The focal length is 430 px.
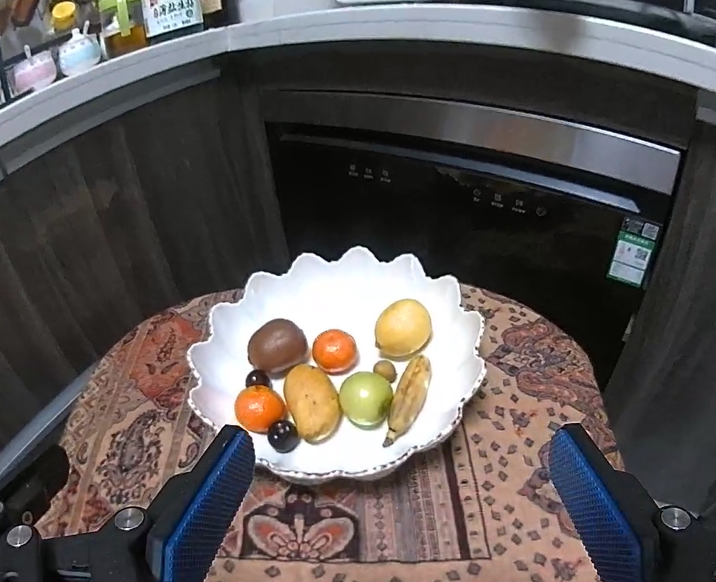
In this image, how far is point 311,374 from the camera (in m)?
0.397

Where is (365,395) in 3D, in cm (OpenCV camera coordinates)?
(0.6, 9.1, 36.9)

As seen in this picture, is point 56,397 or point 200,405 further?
point 56,397

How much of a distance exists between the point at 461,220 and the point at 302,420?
33.0 cm

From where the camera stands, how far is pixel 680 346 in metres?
0.438

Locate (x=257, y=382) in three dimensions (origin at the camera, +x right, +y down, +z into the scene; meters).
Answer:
(-0.102, 0.091, 0.418)

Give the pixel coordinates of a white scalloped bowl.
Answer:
(437, 417)

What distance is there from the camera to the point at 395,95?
1.637 ft

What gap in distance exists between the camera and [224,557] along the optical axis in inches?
11.79

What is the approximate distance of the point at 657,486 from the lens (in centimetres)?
59.0

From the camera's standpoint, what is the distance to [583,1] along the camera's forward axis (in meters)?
0.467

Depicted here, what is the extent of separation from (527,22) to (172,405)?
1.754 feet

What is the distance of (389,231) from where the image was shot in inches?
25.07

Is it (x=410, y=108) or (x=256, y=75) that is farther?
(x=256, y=75)

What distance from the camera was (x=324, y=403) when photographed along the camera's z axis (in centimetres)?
37.6

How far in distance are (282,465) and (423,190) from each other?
383 millimetres

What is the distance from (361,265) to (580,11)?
1.660ft

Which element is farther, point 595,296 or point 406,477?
point 595,296
